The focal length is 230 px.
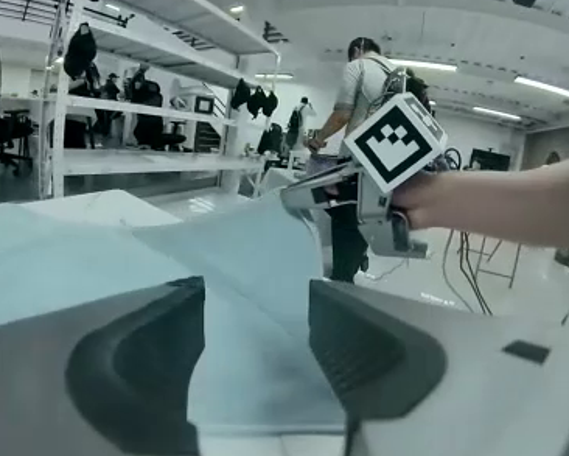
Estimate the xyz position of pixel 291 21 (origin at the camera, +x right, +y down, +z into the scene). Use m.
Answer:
(0.187, -3.006, 2.628)

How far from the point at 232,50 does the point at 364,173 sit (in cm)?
273.9

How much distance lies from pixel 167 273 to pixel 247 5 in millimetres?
3130

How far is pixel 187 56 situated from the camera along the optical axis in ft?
3.992

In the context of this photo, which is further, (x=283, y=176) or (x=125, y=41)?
(x=283, y=176)

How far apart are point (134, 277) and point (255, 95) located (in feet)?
6.764

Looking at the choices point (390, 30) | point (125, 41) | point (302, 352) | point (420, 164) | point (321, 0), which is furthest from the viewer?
point (390, 30)

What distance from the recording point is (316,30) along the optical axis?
3.024 metres

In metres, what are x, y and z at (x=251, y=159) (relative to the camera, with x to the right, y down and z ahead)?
(-0.374, -0.768, 2.556)

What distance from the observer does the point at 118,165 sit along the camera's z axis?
118.0 cm

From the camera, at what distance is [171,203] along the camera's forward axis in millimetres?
2059

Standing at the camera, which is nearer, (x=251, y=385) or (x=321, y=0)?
(x=251, y=385)

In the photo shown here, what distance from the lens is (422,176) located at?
215mm

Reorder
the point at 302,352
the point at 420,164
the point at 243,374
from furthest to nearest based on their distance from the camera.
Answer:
the point at 302,352 > the point at 243,374 > the point at 420,164

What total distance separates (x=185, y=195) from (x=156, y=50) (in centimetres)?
146.4

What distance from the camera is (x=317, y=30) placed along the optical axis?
2.998 meters

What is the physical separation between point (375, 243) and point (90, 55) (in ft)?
4.394

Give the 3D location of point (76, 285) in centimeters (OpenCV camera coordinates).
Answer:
(-27.3, 9.4, 25.4)

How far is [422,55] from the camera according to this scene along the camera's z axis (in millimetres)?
3237

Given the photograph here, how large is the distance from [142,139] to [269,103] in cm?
161.2

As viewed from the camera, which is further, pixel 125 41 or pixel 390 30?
pixel 390 30

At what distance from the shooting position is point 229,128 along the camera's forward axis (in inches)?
101.10

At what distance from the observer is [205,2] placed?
43.08 inches
